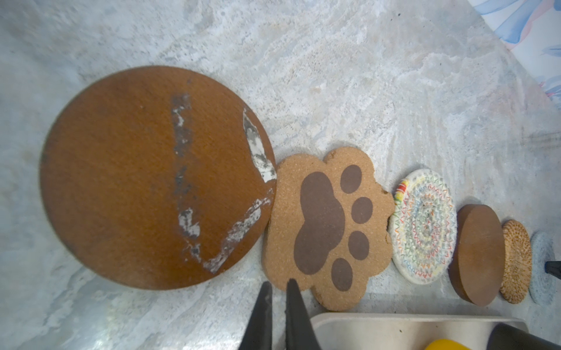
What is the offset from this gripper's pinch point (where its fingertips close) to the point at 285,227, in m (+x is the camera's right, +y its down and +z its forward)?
(0.007, -0.020, 0.038)

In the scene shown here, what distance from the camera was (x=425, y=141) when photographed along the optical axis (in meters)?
0.212

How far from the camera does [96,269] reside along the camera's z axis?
0.089m

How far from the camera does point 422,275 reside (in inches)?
7.40

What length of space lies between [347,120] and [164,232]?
6.06 inches

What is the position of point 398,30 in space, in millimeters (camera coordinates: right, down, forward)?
(125, -143, 201)

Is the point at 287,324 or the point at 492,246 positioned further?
the point at 492,246

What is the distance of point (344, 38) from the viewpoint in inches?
6.72

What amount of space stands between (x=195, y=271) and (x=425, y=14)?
32.7cm

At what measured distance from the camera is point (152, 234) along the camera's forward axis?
0.321ft

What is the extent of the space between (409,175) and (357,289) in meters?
0.112

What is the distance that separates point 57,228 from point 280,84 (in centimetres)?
14.2

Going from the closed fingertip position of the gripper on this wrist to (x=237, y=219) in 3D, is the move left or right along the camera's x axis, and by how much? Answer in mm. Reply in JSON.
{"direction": "left", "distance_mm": 22}

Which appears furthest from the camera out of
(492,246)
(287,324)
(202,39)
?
(492,246)

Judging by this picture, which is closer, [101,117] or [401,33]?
[101,117]

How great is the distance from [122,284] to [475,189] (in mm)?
365

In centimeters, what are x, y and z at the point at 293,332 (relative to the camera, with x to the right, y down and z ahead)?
(0.6, 4.7, 6.5)

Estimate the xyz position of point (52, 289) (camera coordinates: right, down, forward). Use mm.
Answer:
(-104, 48, 91)

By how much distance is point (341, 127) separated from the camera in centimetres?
16.5

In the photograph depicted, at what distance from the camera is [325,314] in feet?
0.449

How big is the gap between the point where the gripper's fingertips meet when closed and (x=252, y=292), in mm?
42

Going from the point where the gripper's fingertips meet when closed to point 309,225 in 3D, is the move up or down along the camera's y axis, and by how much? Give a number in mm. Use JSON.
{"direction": "up", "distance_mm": 20}

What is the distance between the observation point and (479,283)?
22.3 cm

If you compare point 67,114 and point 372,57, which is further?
point 372,57

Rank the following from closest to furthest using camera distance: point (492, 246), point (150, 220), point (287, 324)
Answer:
1. point (287, 324)
2. point (150, 220)
3. point (492, 246)

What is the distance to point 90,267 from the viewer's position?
8.8 centimetres

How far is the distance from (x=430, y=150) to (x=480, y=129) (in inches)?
4.63
